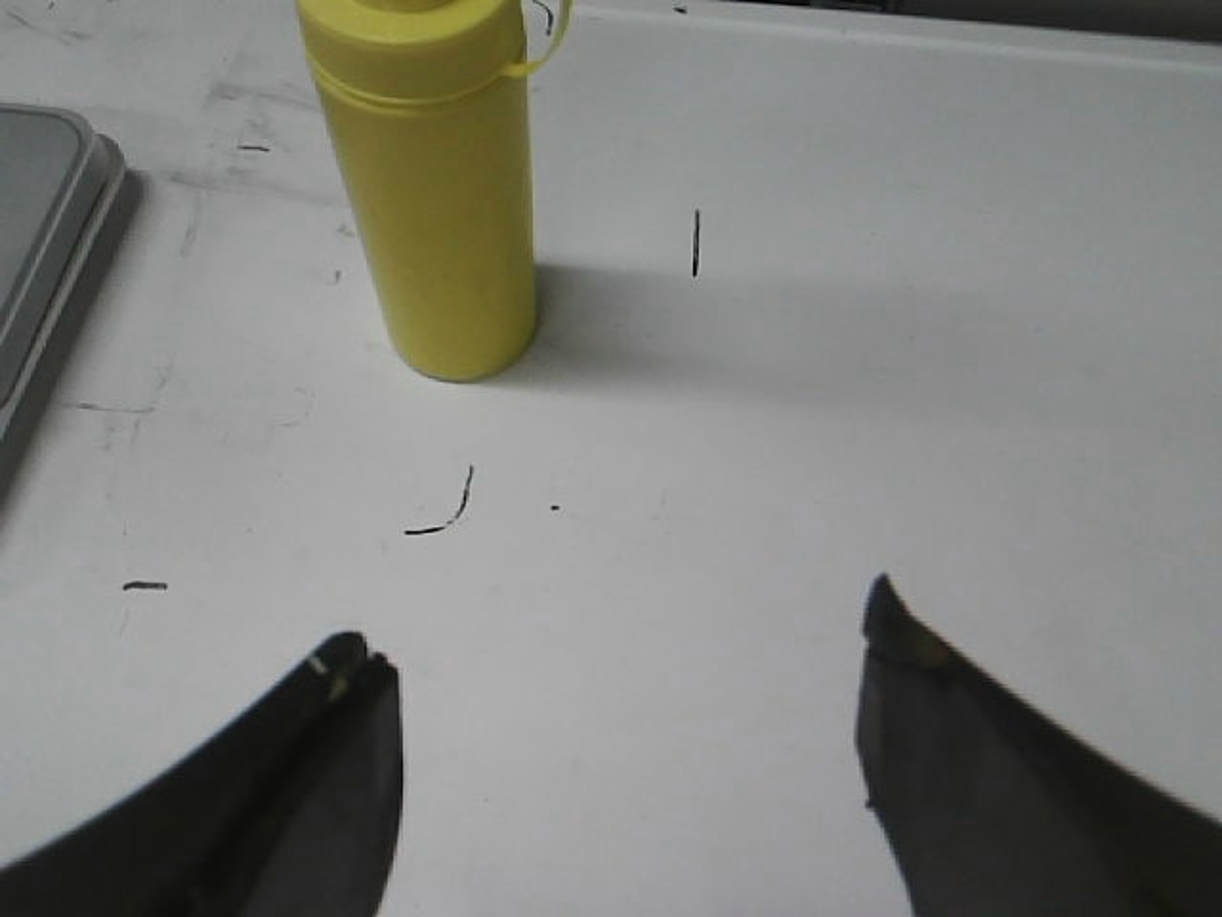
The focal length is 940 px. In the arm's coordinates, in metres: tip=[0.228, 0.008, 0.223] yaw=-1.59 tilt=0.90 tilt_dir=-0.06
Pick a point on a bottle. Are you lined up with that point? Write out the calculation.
Bottle: at (430, 191)
Going straight down, the gripper lands at: (604, 883)
Gap right in the image ≈ -0.052 m
Gap up in the image ≈ 0.179 m
Image right, in the arm's axes = (cos(yaw), sin(yaw)) = (cos(-1.59), sin(-1.59)) = (-0.019, -1.000)
Image up, in the arm's axes = (-sin(yaw), cos(yaw)) = (1.000, -0.019)
Move = gap right × image right + gap up × image up = -0.052 × (-0.019, -1.000) + 0.179 × (1.000, -0.019) = (0.180, 0.049) m
New position = tip + move = (0.228, 0.008) + (0.180, 0.049) = (0.408, 0.057) m
Distance to move = √(0.180² + 0.049²) = 0.187 m
Lined up (within 0.02 m)? 0.187 ≥ 0.02, so no
